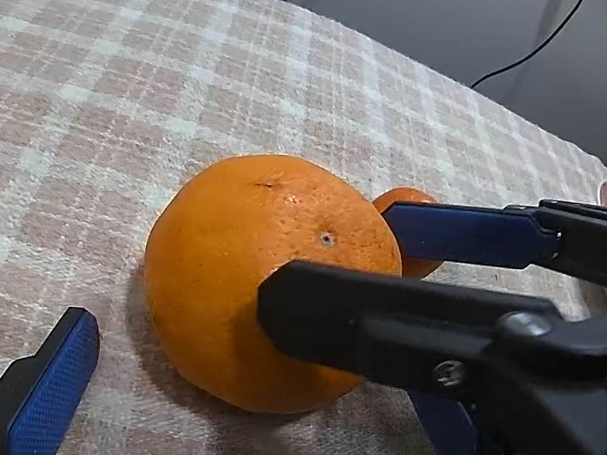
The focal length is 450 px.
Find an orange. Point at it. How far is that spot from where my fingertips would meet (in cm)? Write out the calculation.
Where the fingertips would meet: at (244, 310), depth: about 13.1 cm
Orange: at (244, 217), depth: about 10.2 cm
Forward = object depth - fingertip depth = 10.2 - 13.1 = -2.9 cm
Right of the fingertips: about 0.0 cm
Down from the fingertips: about -2.9 cm
Distance = sqrt(forward^2 + right^2 + down^2) = sqrt((-2.9)^2 + 0.0^2 + (-2.9)^2) = 4.1 cm
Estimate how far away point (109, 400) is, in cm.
11.0
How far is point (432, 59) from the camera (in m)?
0.485
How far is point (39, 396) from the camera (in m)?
0.077
